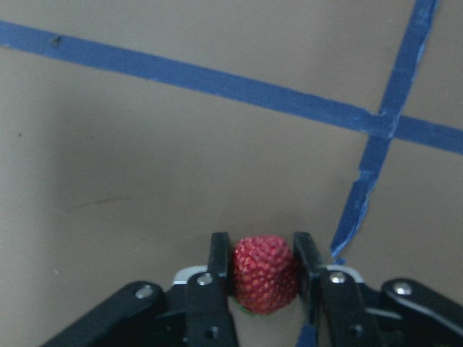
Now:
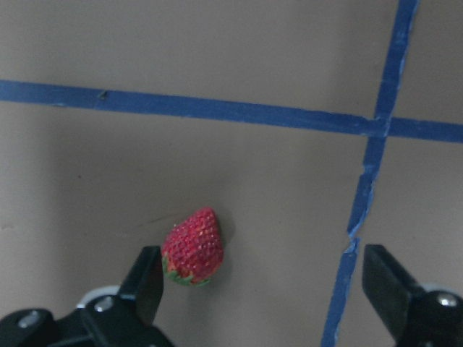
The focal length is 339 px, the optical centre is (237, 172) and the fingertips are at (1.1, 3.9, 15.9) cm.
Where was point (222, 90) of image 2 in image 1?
[198, 54]
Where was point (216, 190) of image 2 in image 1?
[179, 175]
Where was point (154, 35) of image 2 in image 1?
out of view
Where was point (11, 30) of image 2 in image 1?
out of view
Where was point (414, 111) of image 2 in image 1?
[428, 111]
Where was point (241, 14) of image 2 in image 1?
out of view
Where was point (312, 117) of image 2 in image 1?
[302, 101]
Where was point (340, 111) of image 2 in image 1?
[338, 99]
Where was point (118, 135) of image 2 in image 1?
[69, 91]
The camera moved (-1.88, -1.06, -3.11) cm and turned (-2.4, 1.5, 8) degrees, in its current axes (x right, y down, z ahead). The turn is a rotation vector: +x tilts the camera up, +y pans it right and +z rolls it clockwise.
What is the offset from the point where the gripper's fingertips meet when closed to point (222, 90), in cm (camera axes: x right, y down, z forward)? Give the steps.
Match in image 1: (198, 54)
Lens distortion: small
With the camera's turn undone = (198, 54) rotated by (2.4, -1.5, -8) degrees = (171, 45)
Disparity in x = 171 − 222 = -51 px
Pixels from centre = 171 − 237 = -66 px
Depth = (focal length × move right − pixels from centre × move ahead) ÷ disparity = (339 × (-1.88) − (-66) × (-3.11)) ÷ (-51) = (-637.32 − 205.26) ÷ (-51) = -842.58 ÷ (-51) = 16.5 cm
Right of the camera = (x − centre x) × depth ÷ focal length = (222 − 237) × 16.5 ÷ 339 = -0.7 cm
Down from the camera = (y − centre y) × depth ÷ focal length = (90 − 172) × 16.5 ÷ 339 = -4.0 cm
Offset = (right, down, depth) − fingertips = (-0.7, -4.0, 16.5) − (1.1, 3.9, 15.9) = (-1.8, -7.9, 0.6) cm
Would the fingertips close on that exact spot? no
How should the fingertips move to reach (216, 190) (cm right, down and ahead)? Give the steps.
Match in image 1: (179, 175)
Lens distortion: small
With the camera's turn undone = (179, 175) rotated by (2.4, -1.5, -8) degrees = (170, 170)
Disparity in x = 170 − 216 = -46 px
Pixels from centre = 170 − 237 = -67 px
Depth = (focal length × move right − pixels from centre × move ahead) ÷ disparity = (339 × (-1.88) − (-67) × (-3.11)) ÷ (-46) = (-637.32 − 208.37) ÷ (-46) = -845.69 ÷ (-46) = 18.4 cm
Right of the camera = (x − centre x) × depth ÷ focal length = (216 − 237) × 18.4 ÷ 339 = -1.1 cm
Down from the camera = (y − centre y) × depth ÷ focal length = (190 − 172) × 18.4 ÷ 339 = 1.0 cm
Offset = (right, down, depth) − fingertips = (-1.1, 1.0, 18.4) − (1.1, 3.9, 15.9) = (-2.2, -2.9, 2.5) cm
Would the fingertips close on that exact spot? no
